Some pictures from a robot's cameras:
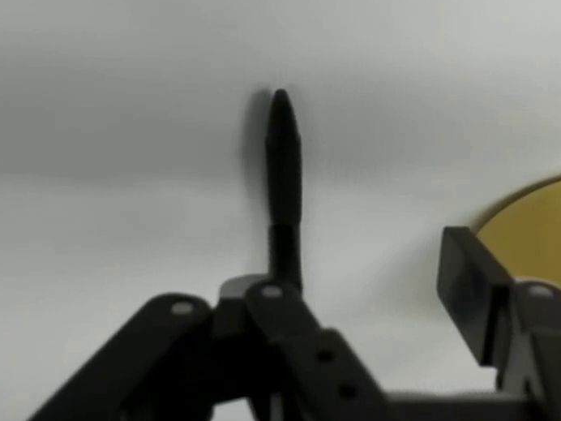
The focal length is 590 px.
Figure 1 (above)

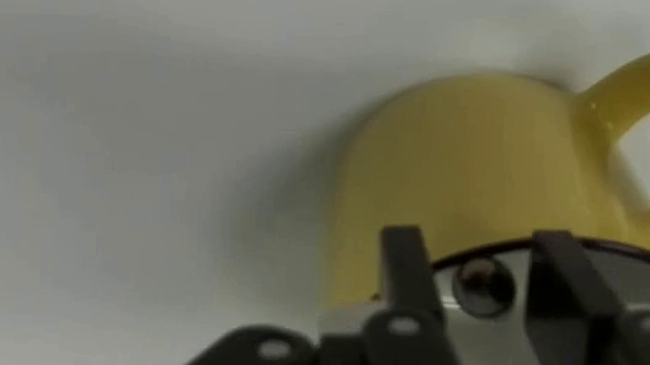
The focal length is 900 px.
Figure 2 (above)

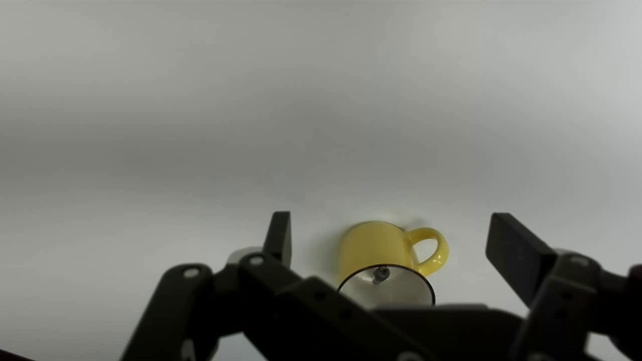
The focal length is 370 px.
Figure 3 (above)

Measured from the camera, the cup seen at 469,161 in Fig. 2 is 20.4 cm away.
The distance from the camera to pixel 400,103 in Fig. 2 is 24.7 cm.
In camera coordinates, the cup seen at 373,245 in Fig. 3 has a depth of 36.3 cm.
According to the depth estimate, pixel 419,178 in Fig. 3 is 38.7 cm from the camera.
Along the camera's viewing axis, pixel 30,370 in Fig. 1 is 28.7 cm out.
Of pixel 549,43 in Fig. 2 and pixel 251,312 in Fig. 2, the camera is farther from pixel 251,312 in Fig. 2.
